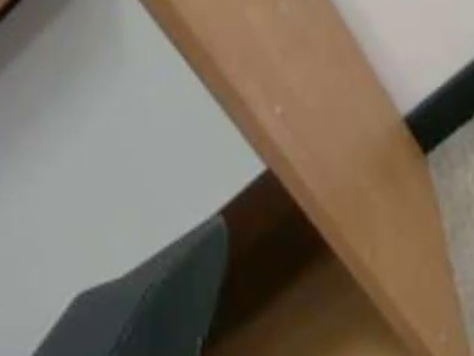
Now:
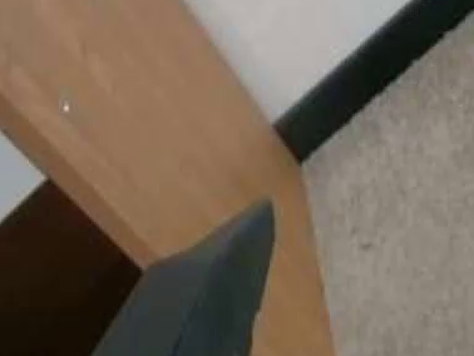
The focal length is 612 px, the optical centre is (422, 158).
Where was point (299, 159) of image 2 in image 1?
[425, 151]
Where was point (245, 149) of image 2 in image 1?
[389, 142]
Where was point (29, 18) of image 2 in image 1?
[252, 33]
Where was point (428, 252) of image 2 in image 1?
out of view
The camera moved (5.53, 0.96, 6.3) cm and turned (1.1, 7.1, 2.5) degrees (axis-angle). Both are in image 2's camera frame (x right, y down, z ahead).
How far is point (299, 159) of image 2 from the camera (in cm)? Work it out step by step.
Same point in image 1: (425, 151)
Lens distortion: small
Corrected for the turn = (425, 151) rotated by (-1.1, -7.1, -2.5) degrees = (349, 164)
Shift in x = 349 - 299 = 50 px
Pixels from centre = 349 - 422 = -73 px
Depth = (focal length × move right - pixels from centre × move ahead) / shift = (612 × 5.53 - (-73) × 6.3) / 50 = (3384.36 - (-459.9)) / 50 = 3844.26 / 50 = 76.9 cm
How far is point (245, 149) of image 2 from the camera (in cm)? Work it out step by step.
Same point in image 1: (389, 142)
Lens distortion: small
Corrected for the turn = (389, 142) rotated by (-1.1, -7.1, -2.5) degrees = (312, 157)
Shift in x = 312 - 245 = 67 px
Pixels from centre = 312 - 422 = -110 px
Depth = (focal length × move right - pixels from centre × move ahead) / shift = (612 × 5.53 - (-110) × 6.3) / 67 = (3384.36 - (-693)) / 67 = 4077.36 / 67 = 60.9 cm
